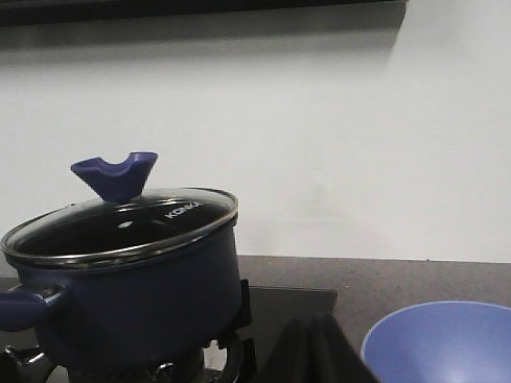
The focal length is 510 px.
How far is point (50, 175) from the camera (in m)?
0.705
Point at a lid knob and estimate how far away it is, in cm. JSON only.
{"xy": [117, 183], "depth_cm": 38.1}
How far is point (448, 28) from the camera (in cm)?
57.3
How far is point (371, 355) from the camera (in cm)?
37.0
